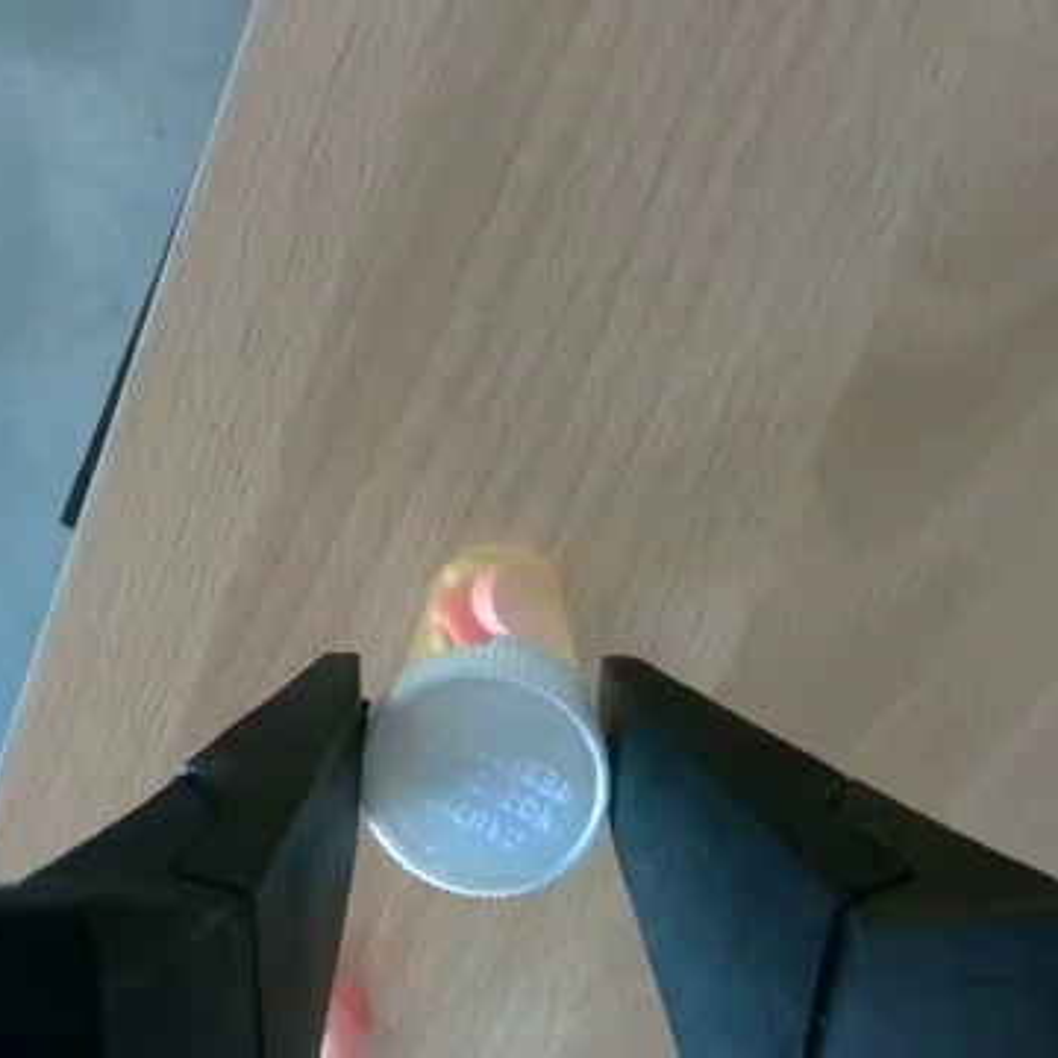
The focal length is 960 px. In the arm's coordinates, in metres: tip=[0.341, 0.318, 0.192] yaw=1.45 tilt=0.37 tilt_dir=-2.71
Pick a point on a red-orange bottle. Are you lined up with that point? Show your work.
Red-orange bottle: pixel (486, 747)
Spot straight below the gripper: (496, 703)
Offset right in the picture: about 0.001 m
Offset up in the picture: about -0.001 m
Picture right, in the arm's axes = (cos(yaw), sin(yaw)) = (cos(1.45), sin(1.45)) = (0.121, 0.993)
Picture up, in the arm's axes = (-sin(yaw), cos(yaw)) = (-0.993, 0.121)
Move = offset right * picture right + offset up * picture up = 0.001 * (0.121, 0.993) + (-0.001) * (-0.993, 0.121) = (0.001, 0.001) m
Goal = tip + move = (0.341, 0.318) + (0.001, 0.001) = (0.342, 0.319) m
Distance to move = sqrt(0.001^2 + 0.001^2) = 0.001 m
Lined up (within 0.02 m)? 0.001 < 0.02, so yes
